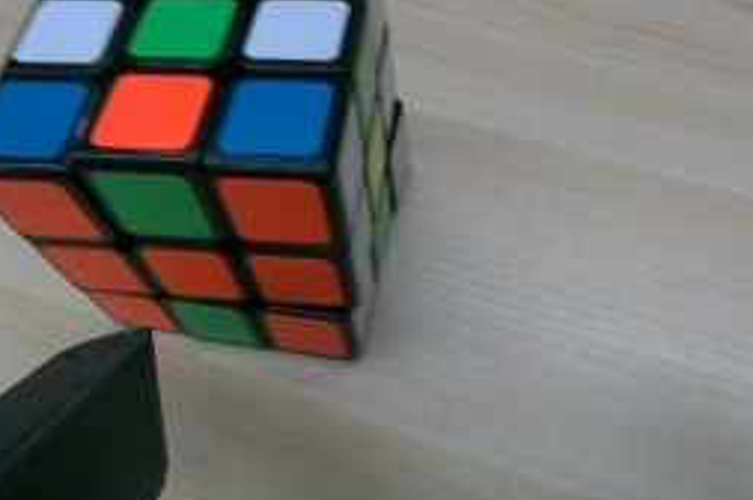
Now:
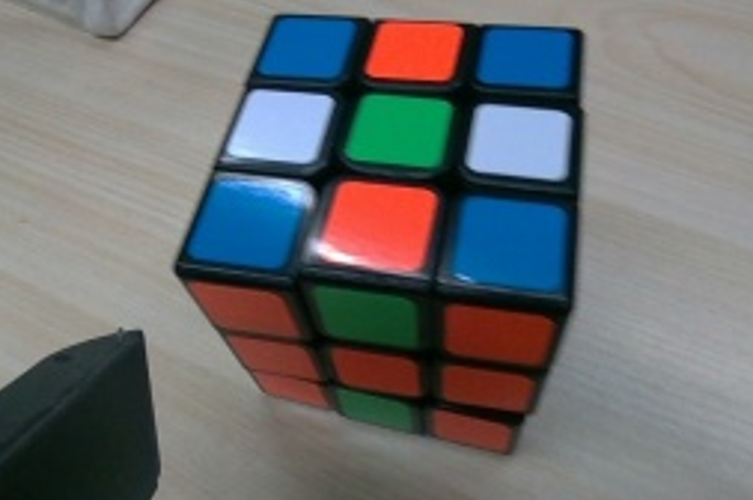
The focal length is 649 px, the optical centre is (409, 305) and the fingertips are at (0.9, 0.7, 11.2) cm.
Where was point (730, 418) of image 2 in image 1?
[567, 311]
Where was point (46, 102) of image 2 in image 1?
out of view
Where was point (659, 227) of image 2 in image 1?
[504, 142]
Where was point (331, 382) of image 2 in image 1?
[161, 294]
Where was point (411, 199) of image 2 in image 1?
[186, 87]
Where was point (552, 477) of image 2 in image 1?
[394, 378]
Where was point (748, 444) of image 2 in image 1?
[582, 333]
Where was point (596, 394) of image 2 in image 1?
[439, 299]
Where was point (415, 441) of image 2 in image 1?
[263, 356]
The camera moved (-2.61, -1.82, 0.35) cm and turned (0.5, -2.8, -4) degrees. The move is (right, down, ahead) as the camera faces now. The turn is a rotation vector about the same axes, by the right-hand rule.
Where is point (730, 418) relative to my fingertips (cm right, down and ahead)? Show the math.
In image 1: (567, 311)
Lens distortion: small
Without the rotation = (567, 311) rotated by (-0.5, 2.8, 4) degrees = (600, 329)
Disparity in x = 600 - 730 = -130 px
Pixels from centre = 600 - 409 = 191 px
Depth = (focal length · move right - pixels from centre · move ahead) / disparity = (649 · (-2.61) - 191 · 0.35) / (-130) = (-1693.89 - 66.85) / (-130) = -1760.74 / (-130) = 13.5 cm
Right of the camera = (x - centre x) · depth / focal length = (730 - 409) · 13.5 / 649 = 6.7 cm
Down from the camera = (y - centre y) · depth / focal length = (418 - 305) · 13.5 / 649 = 2.4 cm
From the fingertips = (right, down, depth) - fingertips = (6.7, 2.4, 13.5) - (0.9, 0.7, 11.2) = (5.8, 1.7, 2.3) cm
Between the fingers? no
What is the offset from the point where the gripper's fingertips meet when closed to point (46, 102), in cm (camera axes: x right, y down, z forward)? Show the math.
In image 1: out of view, so can't triangulate
Depth ≈ 19.3 cm
Right of the camera = (x - centre x) · depth / focal length = (46 - 409) · 19.3 / 649 = -10.8 cm
Down from the camera = (y - centre y) · depth / focal length = (102 - 305) · 19.3 / 649 = -6.0 cm
From the fingertips = (right, down, depth) - fingertips = (-10.8, -6.0, 19.3) - (0.9, 0.7, 11.2) = (-11.7, -6.7, 8.1) cm
Between the fingers? no
